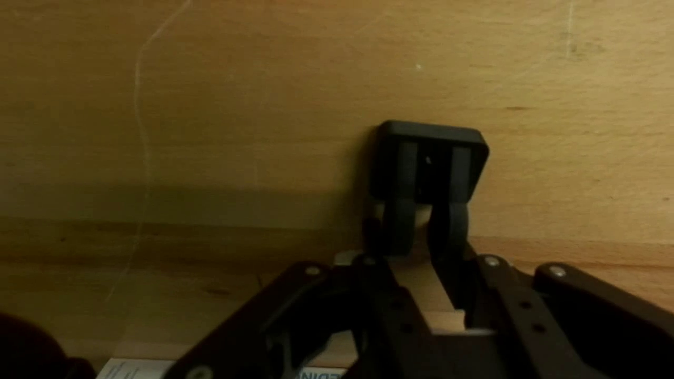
camera to pixel 180,217 distance pls
Give it in meters.
0.173
Pixel 139,272: how much farther than pixel 396,311? Give it in meters.
0.097
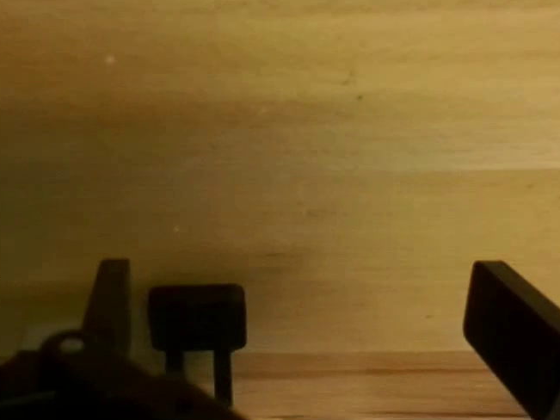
camera to pixel 438,71 distance pls
Give it in meters.
0.210
Pixel 268,2: how much farther than pixel 201,418? Give it in meters.
0.102
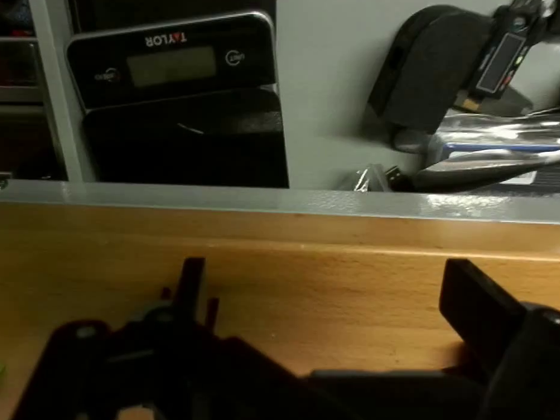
camera to pixel 489,258 distance pls
Give it in meters.
0.252
Pixel 445,56: how much farther than pixel 34,229? Give it in meters.
0.061
